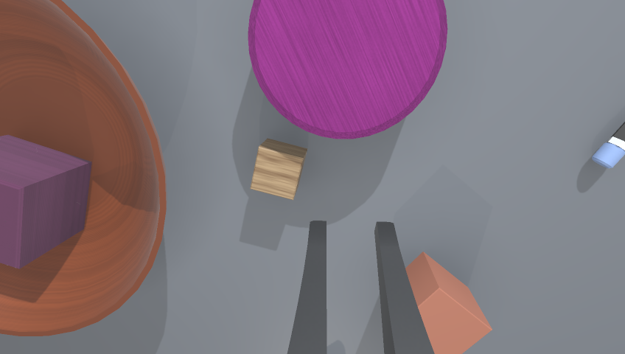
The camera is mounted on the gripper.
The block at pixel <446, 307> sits 18 cm from the camera.
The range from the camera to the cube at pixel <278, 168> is 18 cm.
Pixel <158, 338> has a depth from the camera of 25 cm.
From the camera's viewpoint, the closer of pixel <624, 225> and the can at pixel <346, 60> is the can at pixel <346, 60>.
